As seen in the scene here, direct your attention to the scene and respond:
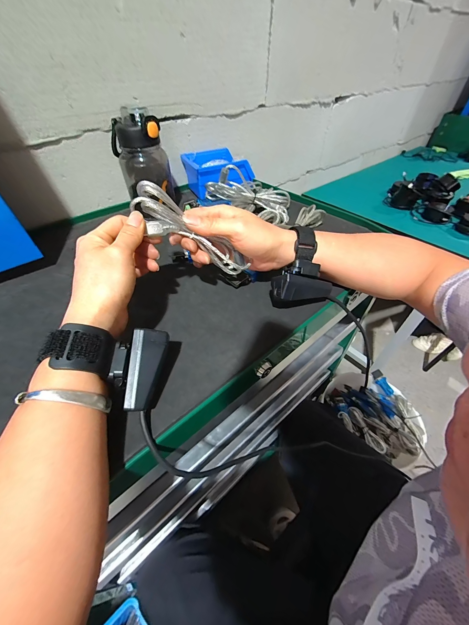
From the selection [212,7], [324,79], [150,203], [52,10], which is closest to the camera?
[150,203]

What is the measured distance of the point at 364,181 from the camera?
0.96m

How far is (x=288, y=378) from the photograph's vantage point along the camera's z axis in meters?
0.42

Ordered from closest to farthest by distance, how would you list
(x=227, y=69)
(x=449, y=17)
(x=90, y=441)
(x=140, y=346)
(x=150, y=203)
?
(x=90, y=441) < (x=140, y=346) < (x=150, y=203) < (x=227, y=69) < (x=449, y=17)

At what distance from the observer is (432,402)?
1.14 metres

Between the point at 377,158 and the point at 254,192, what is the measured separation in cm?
97.2

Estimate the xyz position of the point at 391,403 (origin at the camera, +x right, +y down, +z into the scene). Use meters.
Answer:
(0.524, 0.303, 0.819)

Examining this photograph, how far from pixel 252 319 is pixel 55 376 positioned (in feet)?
0.65

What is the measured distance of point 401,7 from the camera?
74.2 cm

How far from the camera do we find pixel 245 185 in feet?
1.54

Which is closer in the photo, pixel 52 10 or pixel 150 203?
pixel 150 203

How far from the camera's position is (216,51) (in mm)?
495

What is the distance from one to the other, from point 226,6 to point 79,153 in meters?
0.40

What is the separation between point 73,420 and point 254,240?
0.22 metres

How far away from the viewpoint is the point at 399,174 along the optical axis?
41.07 inches

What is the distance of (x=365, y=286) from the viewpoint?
0.32m

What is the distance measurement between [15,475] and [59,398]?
0.143 ft

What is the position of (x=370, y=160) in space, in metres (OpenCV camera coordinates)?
(0.590, -0.664, 1.067)

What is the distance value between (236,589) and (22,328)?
1.647 ft

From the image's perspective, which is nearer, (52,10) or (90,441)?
(90,441)

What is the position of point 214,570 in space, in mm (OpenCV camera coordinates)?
(-34, 432, 411)

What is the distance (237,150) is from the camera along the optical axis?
0.64 m

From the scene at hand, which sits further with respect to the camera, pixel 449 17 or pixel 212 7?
pixel 449 17
